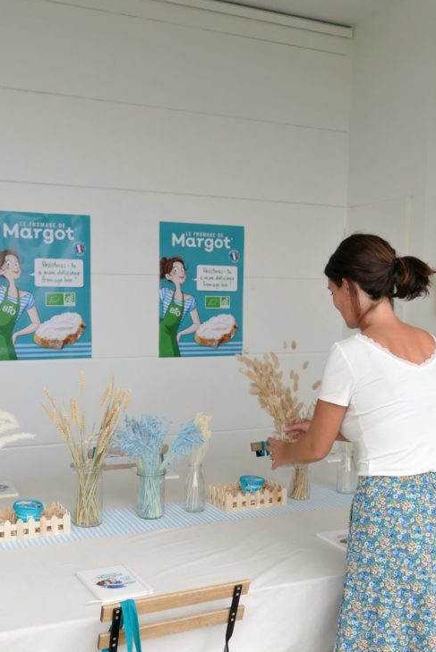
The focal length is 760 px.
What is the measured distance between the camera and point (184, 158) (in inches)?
180

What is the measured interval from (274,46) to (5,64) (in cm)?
165

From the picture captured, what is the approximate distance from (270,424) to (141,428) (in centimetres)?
259

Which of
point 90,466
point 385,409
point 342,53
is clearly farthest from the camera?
point 342,53

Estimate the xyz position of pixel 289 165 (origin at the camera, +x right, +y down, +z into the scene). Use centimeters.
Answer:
(45, -101, 488)

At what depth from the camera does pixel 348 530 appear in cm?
217

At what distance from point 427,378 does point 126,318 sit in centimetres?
272

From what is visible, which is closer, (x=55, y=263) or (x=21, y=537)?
(x=21, y=537)

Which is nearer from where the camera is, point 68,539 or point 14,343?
point 68,539

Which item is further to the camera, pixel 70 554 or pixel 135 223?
pixel 135 223

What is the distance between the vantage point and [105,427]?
237 centimetres

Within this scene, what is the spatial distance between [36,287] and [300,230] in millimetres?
1743

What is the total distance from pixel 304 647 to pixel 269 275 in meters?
3.09

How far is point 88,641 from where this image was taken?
5.65ft

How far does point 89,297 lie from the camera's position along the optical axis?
434 cm

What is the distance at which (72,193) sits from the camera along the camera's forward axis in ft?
14.1

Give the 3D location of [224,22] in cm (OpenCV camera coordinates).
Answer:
(4, -178, 463)

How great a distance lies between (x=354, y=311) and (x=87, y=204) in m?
2.61

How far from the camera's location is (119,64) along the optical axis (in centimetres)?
437

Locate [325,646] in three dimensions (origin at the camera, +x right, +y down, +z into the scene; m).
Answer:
(0.30, 0.89, 2.07)

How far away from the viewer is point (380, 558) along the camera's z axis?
187 cm

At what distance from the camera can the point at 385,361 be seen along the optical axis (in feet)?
6.28

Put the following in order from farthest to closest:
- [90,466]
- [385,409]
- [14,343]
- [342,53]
1. [342,53]
2. [14,343]
3. [90,466]
4. [385,409]
